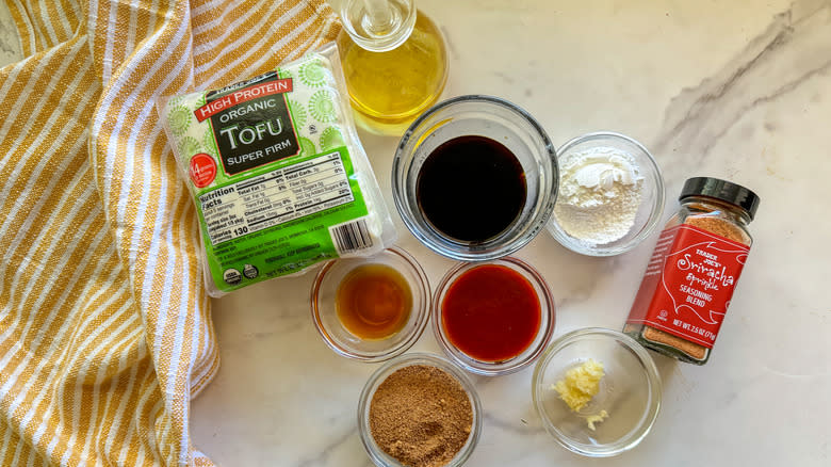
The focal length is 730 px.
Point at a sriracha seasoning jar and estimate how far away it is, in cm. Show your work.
Location: (694, 271)
Edge pixels: (662, 352), (728, 181)
Size in pixels = √((728 - 662)² + (352 - 181)²) = 183 px
Real size ≈ 10.2 cm
Depth = focal length · real size / size in pixels = 730 · 10.2 / 183 = 40.7 cm
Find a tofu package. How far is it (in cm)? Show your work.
Location: (277, 174)
Edge pixels: (245, 80), (309, 268)
Size in pixels = √((309 - 245)² + (268 - 80)²) = 199 px
Real size ≈ 10.9 cm
Depth = focal length · real size / size in pixels = 730 · 10.9 / 199 = 40.0 cm
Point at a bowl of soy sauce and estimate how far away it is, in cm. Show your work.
Location: (475, 178)
Edge pixels: (398, 210), (552, 146)
Size in pixels = √((552 - 398)² + (210 - 146)²) = 167 px
Real size ≈ 9.4 cm
Depth = focal length · real size / size in pixels = 730 · 9.4 / 167 = 41.1 cm
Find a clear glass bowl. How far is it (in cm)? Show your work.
Location: (490, 127)
Edge pixels: (396, 153), (556, 187)
Size in pixels = √((556 - 396)² + (187 - 153)²) = 164 px
Real size ≈ 9.3 cm
Depth = focal length · real size / size in pixels = 730 · 9.3 / 164 = 41.4 cm
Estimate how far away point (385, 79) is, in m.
0.432
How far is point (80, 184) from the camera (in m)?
0.431
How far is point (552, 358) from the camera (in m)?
0.446
